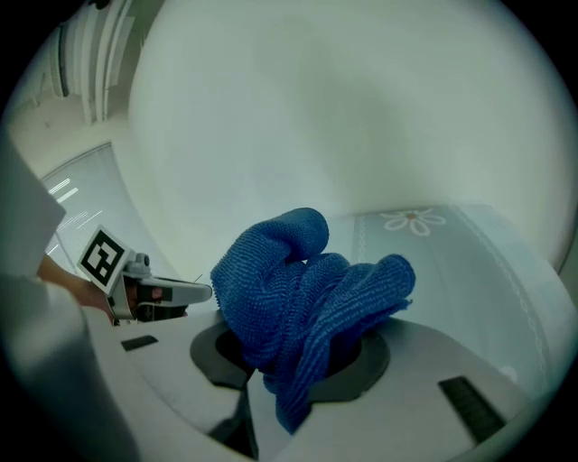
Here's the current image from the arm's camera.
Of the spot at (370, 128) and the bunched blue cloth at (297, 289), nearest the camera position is the bunched blue cloth at (297, 289).
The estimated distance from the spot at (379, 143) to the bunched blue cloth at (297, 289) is 35.4 centimetres.
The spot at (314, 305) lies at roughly 6.8 centimetres from the camera.
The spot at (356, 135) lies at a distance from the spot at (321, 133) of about 8.7 centimetres.
